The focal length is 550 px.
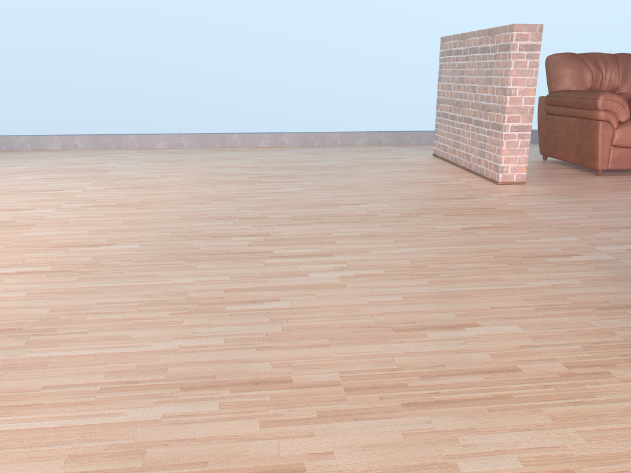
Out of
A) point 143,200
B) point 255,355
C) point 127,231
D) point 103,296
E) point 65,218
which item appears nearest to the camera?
point 255,355

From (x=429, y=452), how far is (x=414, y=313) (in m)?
0.69

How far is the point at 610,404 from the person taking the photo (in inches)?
51.1

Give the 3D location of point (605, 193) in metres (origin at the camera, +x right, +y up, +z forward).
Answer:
(1.89, 0.28, 3.56)

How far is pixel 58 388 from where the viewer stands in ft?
4.46

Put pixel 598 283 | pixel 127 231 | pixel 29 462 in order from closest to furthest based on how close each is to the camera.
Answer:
pixel 29 462 → pixel 598 283 → pixel 127 231

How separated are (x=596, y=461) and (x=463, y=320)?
2.18 feet

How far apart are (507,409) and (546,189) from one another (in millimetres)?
2749

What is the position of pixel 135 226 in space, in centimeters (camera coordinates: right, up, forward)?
(-92, 5, 279)

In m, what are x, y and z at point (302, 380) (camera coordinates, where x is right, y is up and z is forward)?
(-0.03, -0.37, 1.40)

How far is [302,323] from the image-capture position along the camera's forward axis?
1712 mm

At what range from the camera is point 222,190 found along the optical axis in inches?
143

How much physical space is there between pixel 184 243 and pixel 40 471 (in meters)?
1.50

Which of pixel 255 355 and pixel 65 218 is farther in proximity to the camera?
pixel 65 218

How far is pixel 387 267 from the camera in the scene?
220 centimetres

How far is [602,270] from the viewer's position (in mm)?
2175

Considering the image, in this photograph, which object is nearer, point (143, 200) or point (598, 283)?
point (598, 283)

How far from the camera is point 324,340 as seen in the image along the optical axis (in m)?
1.61

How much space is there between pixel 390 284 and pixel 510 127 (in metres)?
2.20

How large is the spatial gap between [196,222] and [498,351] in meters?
1.79

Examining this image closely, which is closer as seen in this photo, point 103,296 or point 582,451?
point 582,451

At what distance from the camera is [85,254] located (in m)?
2.36

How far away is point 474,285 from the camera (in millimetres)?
2021
